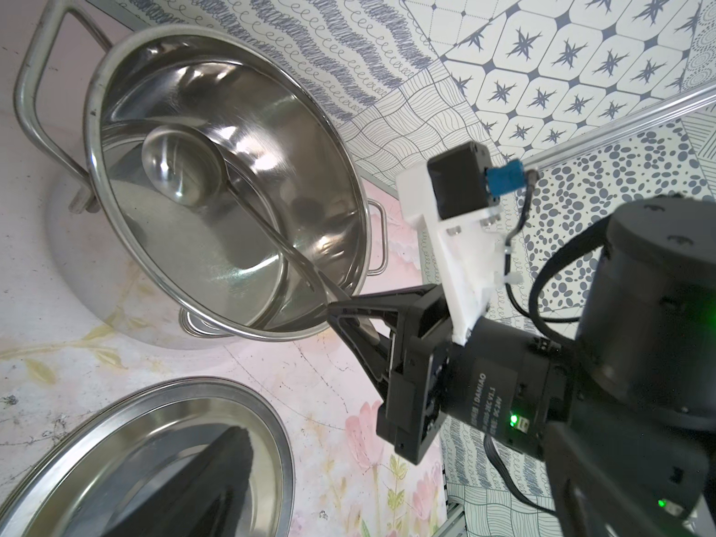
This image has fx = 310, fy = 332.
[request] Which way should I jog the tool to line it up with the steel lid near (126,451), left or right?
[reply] Left
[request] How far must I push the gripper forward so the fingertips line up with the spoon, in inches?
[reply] 9.3 in
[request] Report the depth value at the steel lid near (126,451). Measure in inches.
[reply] 11.0 in
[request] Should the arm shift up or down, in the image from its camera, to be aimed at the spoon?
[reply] Up
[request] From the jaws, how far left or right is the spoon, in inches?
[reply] 7.8 in to the left
